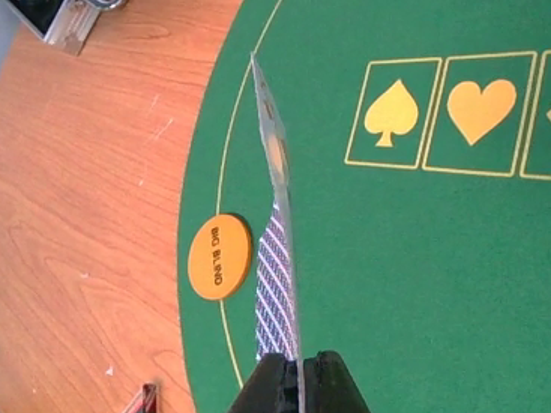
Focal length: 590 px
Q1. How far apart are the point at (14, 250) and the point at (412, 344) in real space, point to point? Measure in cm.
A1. Approx. 40 cm.

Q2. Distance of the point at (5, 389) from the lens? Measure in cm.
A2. Approx. 47 cm.

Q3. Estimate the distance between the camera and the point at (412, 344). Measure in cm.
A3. Approx. 25 cm.

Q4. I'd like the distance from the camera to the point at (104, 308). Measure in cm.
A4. Approx. 41 cm.

